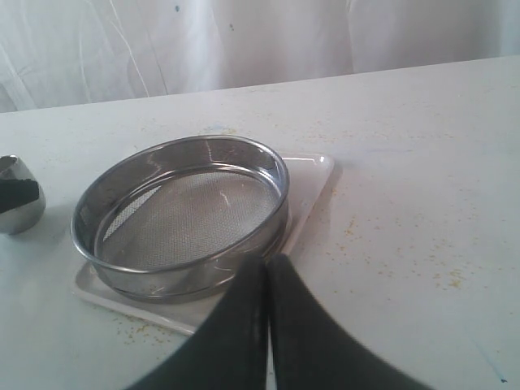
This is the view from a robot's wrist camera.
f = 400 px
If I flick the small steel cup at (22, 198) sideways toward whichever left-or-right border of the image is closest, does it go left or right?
left
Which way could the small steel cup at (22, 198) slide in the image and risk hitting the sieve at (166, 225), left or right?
right
